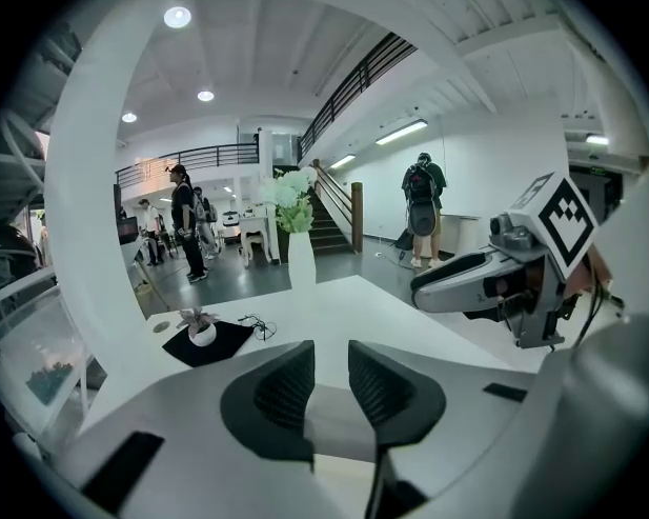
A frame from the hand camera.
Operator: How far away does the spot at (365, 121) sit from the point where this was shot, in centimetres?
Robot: 231.9 cm
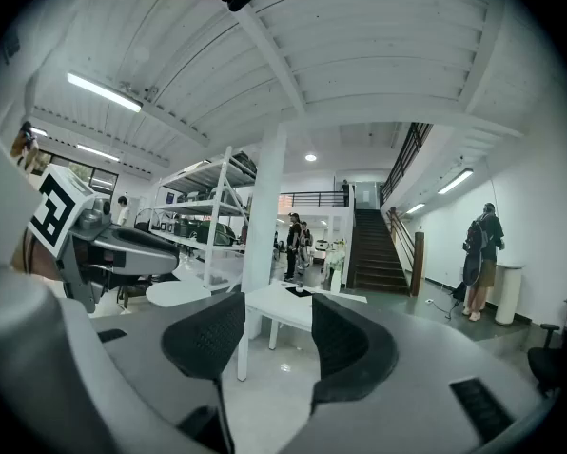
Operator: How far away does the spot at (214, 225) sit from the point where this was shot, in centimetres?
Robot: 122.8 cm
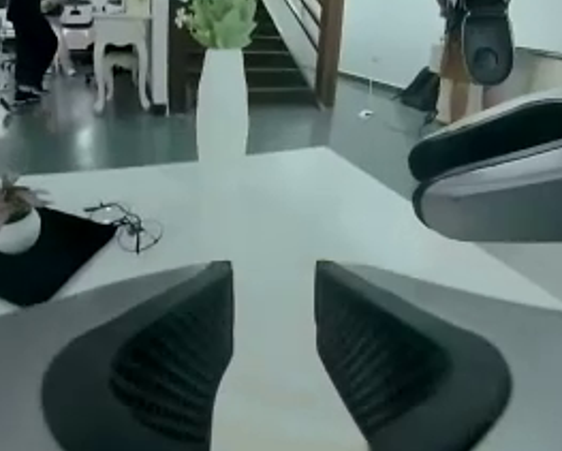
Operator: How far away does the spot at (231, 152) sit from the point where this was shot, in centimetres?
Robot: 44.1 cm
